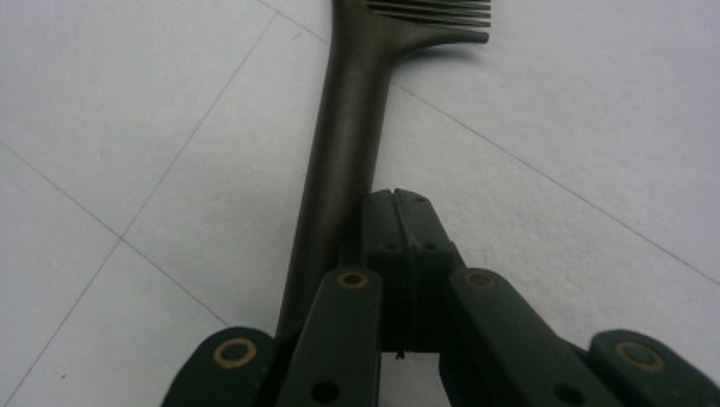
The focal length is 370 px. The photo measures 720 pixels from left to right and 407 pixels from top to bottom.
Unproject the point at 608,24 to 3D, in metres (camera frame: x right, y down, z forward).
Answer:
(0.074, -0.053, 0.109)

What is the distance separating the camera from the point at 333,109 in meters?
0.104

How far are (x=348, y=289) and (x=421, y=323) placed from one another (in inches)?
0.78

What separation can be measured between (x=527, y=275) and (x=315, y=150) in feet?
0.233

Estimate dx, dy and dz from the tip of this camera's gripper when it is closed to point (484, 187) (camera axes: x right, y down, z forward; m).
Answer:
(0.029, -0.011, -0.002)

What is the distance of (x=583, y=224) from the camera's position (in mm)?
106

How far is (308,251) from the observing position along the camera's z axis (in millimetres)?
88

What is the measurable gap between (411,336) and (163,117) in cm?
10.8

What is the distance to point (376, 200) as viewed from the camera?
0.090 m

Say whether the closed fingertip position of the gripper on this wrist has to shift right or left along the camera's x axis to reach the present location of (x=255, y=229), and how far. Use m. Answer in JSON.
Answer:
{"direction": "left", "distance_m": 0.042}

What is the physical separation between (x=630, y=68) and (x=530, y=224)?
0.054m

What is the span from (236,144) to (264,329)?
60 millimetres

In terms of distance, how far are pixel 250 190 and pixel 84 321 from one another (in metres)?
0.073

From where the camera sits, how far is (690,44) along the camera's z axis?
0.105 meters

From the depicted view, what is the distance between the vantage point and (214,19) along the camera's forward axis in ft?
0.411

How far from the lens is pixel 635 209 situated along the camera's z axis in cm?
10.4

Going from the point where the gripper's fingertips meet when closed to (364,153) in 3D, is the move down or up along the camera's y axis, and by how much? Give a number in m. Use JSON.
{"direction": "up", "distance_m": 0.019}

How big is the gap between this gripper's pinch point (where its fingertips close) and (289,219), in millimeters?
31

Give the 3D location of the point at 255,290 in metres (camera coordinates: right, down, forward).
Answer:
(-0.033, 0.028, 0.117)

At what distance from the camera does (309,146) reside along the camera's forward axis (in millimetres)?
118

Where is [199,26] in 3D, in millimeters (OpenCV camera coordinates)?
(-55, -61, 126)

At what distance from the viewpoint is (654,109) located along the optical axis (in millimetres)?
105
